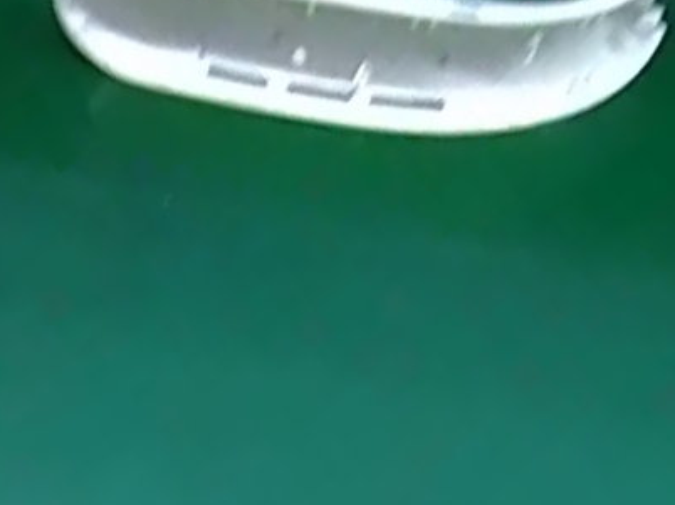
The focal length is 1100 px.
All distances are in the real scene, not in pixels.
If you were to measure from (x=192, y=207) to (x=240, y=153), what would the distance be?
2.7cm

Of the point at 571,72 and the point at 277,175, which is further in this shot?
the point at 277,175

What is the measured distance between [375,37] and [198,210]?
0.326 feet

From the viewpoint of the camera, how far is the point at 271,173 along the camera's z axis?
1.342ft

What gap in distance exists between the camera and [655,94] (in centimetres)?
39.0

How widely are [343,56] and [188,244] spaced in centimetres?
9.9

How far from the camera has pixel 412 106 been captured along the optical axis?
1.208ft

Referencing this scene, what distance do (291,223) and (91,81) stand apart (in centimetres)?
8.9

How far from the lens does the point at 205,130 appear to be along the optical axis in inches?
15.80

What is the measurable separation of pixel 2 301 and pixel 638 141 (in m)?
0.239

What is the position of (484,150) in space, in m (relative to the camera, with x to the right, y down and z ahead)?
(0.053, -0.037, 0.403)

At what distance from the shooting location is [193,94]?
0.385 m

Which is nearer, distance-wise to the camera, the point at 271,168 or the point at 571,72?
the point at 571,72

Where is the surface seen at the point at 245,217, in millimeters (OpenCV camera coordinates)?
(-34, -13, 413)

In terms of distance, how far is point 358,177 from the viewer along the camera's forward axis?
16.09 inches

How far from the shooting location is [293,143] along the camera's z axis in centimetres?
40.6

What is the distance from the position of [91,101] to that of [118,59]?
23 mm

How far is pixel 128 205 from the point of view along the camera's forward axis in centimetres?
40.6

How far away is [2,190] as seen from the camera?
1.311ft

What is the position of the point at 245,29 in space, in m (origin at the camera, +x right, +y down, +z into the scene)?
(-0.031, -0.074, 0.370)
